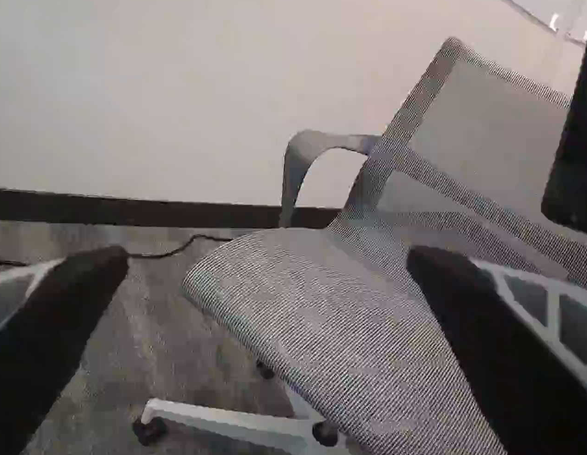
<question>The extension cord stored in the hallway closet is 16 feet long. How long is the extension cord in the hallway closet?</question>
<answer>16 feet</answer>
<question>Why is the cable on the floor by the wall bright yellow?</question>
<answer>It isn't yellow; it's black.</answer>
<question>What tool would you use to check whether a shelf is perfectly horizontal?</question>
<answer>A spirit level</answer>
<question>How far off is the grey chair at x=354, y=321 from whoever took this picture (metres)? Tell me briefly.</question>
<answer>0.720 meters.</answer>
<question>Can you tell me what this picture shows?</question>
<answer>A gripper's two dark fingers frame a mesh office chair standing on a grey floor near a plain wall with a dark baseboard.</answer>
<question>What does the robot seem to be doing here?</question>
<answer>Possibly approaching a chair; the task isn't clear</answer>
